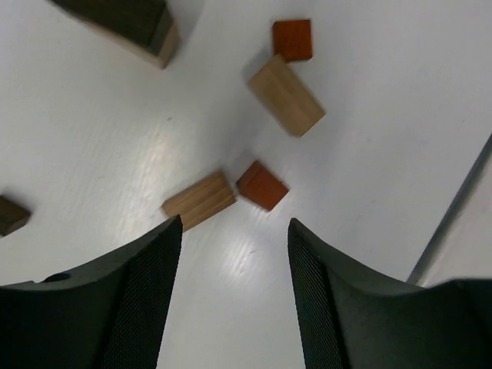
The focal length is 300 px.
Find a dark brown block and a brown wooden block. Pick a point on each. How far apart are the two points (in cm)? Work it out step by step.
Dark brown block: at (14, 217), depth ≈ 24.0 cm
Brown wooden block: at (258, 184), depth ≈ 24.3 cm
Gap in the image plane ≈ 19.9 cm
Depth gap = 24.3 − 24.0 = 0.3 cm
Total distance = √(gap in the image plane² + depth gap²) = √(19.9² + 0.3²) = 19.9 cm
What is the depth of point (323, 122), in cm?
26.7
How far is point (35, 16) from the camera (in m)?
0.227
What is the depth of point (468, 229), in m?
0.301
